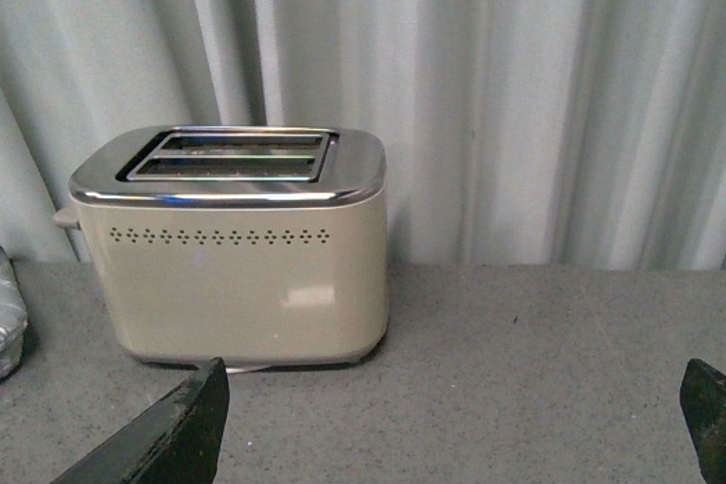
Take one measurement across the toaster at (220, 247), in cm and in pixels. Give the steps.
True size ~ 23.6 cm
Edge pixels: (89, 247), (385, 247)
Size in pixels = 385 - 89 = 296 px
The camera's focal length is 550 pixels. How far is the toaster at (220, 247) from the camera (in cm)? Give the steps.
Distance from the camera = focal length * true size / size in pixels = 550 * 23.6 / 296 = 43.9 cm
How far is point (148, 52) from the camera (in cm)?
54.4
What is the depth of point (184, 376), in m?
0.50
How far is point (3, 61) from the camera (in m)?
0.57
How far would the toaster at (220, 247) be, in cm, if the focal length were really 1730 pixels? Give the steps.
Distance from the camera = focal length * true size / size in pixels = 1730 * 23.6 / 296 = 137.9 cm
